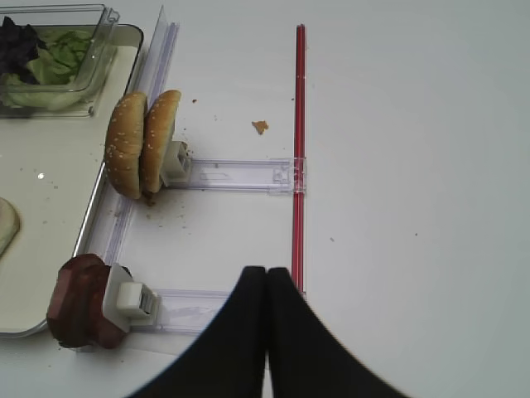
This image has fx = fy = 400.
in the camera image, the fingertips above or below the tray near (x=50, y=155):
below
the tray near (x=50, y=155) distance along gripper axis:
291 mm
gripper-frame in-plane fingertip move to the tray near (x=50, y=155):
left: 216 mm, down: 54 mm
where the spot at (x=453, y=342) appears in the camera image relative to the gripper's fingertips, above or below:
below
